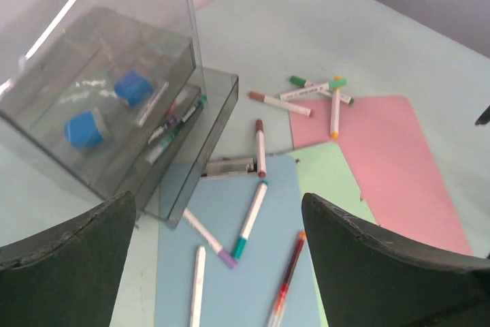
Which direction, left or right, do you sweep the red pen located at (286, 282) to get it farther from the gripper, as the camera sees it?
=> right
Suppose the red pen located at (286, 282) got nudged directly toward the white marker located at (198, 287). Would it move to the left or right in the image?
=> left
